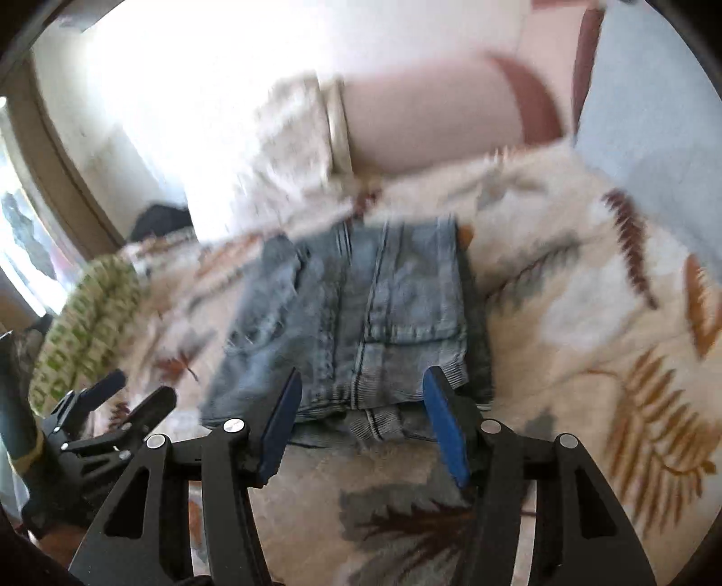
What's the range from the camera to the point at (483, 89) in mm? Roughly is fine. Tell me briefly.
The camera depth at the point at (483, 89) is 365 millimeters.

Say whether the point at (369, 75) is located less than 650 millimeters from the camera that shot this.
yep

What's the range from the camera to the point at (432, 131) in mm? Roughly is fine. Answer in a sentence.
Looking through the camera, the point at (432, 131) is about 425 millimeters away.

